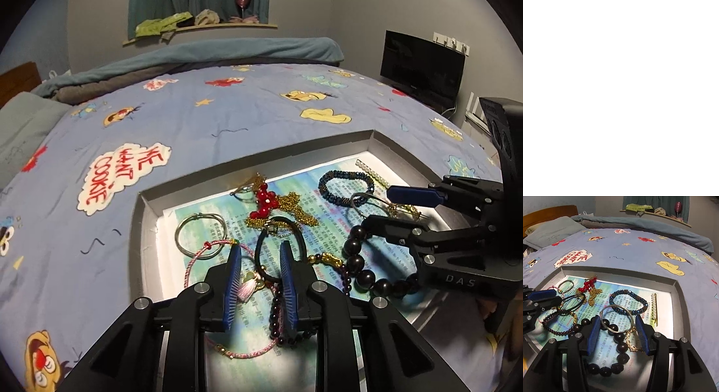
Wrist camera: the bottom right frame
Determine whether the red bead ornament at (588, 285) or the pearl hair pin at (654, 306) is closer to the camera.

pearl hair pin

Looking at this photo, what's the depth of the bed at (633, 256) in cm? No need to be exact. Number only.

31

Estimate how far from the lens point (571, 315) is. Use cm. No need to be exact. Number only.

14

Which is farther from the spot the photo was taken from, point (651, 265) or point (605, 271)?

point (651, 265)

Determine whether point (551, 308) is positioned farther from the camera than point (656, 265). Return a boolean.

False

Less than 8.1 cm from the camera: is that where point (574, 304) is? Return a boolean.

False

